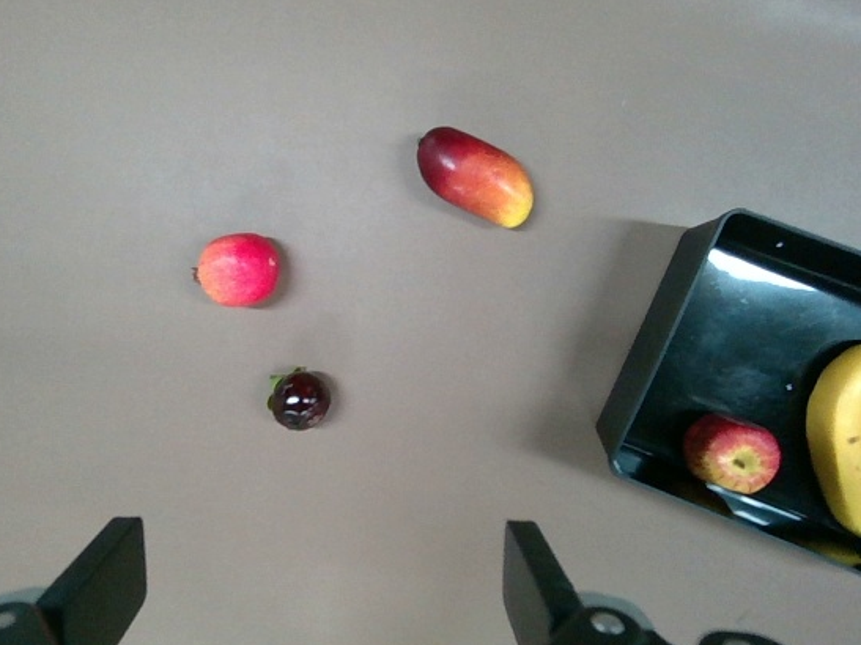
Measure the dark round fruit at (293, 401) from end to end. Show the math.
Real size ~ 6.1 cm
Endpoints: (272, 411), (328, 387)
Size in the image = sqrt((328 - 272)**2 + (411 - 387)**2) = 61 px
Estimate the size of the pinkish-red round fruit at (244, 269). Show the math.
Real size ~ 8.3 cm
Endpoints: (194, 269), (279, 269)
Size in the image = 279 - 194 = 85 px
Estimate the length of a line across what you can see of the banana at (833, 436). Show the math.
Real size ~ 14.3 cm
Endpoints: (833, 361), (833, 515)
Size in the image = 515 - 361 = 154 px
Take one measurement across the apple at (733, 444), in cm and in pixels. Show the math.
Real size ~ 6.0 cm
Endpoints: (720, 484), (741, 420)
Size in the image = sqrt((741 - 720)**2 + (484 - 420)**2) = 67 px
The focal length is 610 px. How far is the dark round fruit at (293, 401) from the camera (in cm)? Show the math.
Distance from the camera = focal length * real size / size in the image = 610 * 6.1 / 61 = 61.0 cm
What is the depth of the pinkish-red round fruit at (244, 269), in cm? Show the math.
Distance from the camera = focal length * real size / size in the image = 610 * 8.3 / 85 = 59.6 cm
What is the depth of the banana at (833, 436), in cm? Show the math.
Distance from the camera = focal length * real size / size in the image = 610 * 14.3 / 154 = 56.6 cm
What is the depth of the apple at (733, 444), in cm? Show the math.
Distance from the camera = focal length * real size / size in the image = 610 * 6.0 / 67 = 54.6 cm
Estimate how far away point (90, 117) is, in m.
0.654
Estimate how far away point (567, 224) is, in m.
0.597
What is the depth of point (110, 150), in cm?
65.5
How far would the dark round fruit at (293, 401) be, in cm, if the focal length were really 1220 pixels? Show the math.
Distance from the camera = focal length * real size / size in the image = 1220 * 6.1 / 61 = 122.0 cm
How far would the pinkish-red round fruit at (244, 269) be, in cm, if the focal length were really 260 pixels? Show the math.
Distance from the camera = focal length * real size / size in the image = 260 * 8.3 / 85 = 25.4 cm
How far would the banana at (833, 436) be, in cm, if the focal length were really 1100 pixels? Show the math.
Distance from the camera = focal length * real size / size in the image = 1100 * 14.3 / 154 = 102.1 cm
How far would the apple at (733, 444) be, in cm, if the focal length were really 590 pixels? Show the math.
Distance from the camera = focal length * real size / size in the image = 590 * 6.0 / 67 = 52.8 cm
